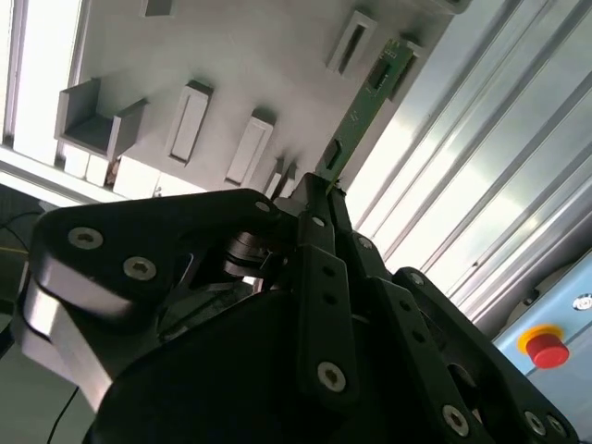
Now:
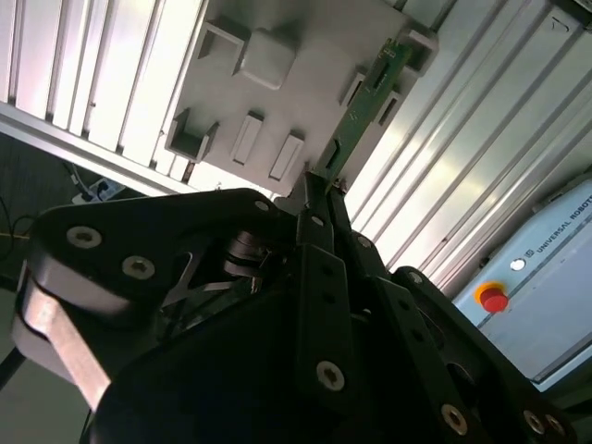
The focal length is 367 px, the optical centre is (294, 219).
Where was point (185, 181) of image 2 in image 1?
[109, 187]
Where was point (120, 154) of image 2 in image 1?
[11, 147]
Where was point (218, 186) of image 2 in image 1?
[159, 192]
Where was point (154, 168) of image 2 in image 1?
[62, 168]
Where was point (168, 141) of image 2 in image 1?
[60, 127]
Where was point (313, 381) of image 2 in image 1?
on the gripper
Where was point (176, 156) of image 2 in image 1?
[91, 151]
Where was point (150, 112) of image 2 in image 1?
[45, 84]
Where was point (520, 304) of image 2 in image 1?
[579, 353]
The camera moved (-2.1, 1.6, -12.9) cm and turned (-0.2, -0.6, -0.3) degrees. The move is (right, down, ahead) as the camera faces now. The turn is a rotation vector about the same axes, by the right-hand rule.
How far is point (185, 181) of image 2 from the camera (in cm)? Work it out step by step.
In image 1: (109, 187)
Lens distortion: small
Without the rotation = (109, 187) rotated by (0.2, 0.6, 0.3) degrees = (114, 185)
Disparity in x = 114 - 185 = -71 px
Pixels from centre = 114 - 294 = -180 px
Depth = (focal length * move right - pixels from centre * move ahead) / disparity = (367 * (-2.1) - (-180) * (-12.9)) / (-71) = (-770.7 - 2322) / (-71) = -3092.7 / (-71) = 43.6 cm
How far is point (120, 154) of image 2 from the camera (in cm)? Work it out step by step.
In image 1: (11, 147)
Lens distortion: small
Without the rotation = (11, 147) rotated by (0.2, 0.6, 0.3) degrees = (17, 145)
Disparity in x = 17 - 120 = -103 px
Pixels from centre = 17 - 294 = -277 px
Depth = (focal length * move right - pixels from centre * move ahead) / disparity = (367 * (-2.1) - (-277) * (-12.9)) / (-103) = (-770.7 - 3573.3) / (-103) = -4344 / (-103) = 42.2 cm
